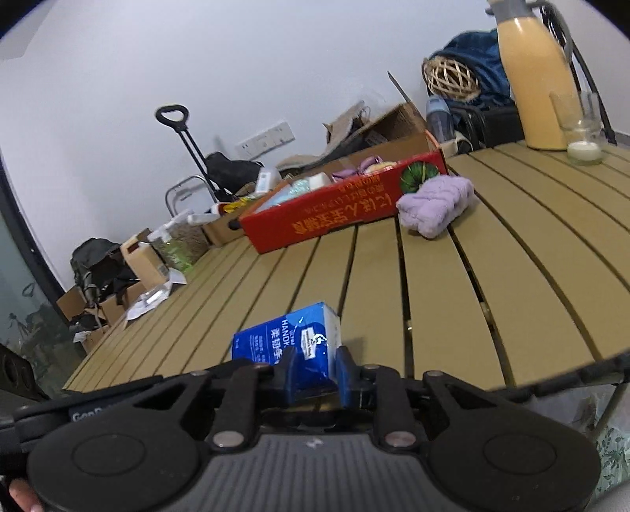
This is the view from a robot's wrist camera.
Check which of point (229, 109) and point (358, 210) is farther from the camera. point (229, 109)
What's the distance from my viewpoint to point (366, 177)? 0.355 meters
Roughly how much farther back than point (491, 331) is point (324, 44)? 0.658 meters
